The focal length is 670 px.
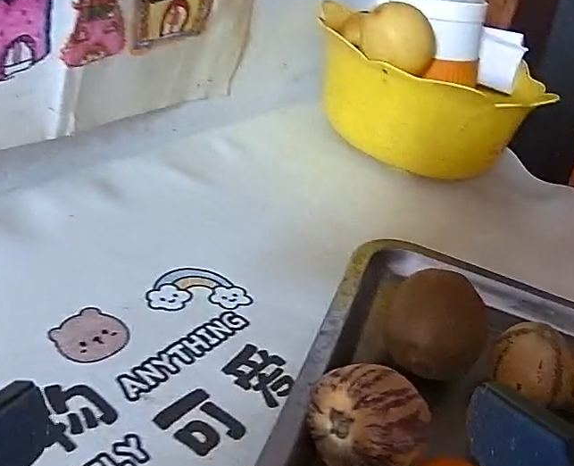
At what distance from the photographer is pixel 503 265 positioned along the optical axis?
1.556 ft

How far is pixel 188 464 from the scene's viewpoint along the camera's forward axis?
26.2cm

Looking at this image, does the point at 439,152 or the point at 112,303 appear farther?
the point at 439,152

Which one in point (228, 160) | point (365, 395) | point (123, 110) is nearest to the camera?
point (365, 395)

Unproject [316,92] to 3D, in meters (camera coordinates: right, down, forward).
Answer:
(0.030, -0.141, 0.656)

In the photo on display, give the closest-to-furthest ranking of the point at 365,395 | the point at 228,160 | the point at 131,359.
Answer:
the point at 365,395
the point at 131,359
the point at 228,160

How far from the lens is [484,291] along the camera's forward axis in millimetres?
425

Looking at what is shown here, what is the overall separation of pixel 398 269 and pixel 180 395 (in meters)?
0.188

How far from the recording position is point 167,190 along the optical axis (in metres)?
0.445

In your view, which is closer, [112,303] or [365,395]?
[365,395]

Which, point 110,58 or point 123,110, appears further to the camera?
point 123,110

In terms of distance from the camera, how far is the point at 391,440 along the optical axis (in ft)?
0.831

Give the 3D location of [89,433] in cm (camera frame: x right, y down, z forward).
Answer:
(-8.2, 8.4, 26.1)

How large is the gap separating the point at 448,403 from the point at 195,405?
0.134 meters

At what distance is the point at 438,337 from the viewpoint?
1.075ft

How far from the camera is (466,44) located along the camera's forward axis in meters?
0.514

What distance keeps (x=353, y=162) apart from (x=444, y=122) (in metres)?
0.091

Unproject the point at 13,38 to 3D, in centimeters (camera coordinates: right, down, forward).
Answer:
(-15.2, -10.9, 33.7)

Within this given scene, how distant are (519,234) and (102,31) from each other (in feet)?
1.177

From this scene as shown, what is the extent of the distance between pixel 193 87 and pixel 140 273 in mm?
191

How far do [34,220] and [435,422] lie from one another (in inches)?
9.96

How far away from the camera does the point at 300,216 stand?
1.520 feet

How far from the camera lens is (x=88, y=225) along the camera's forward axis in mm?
385
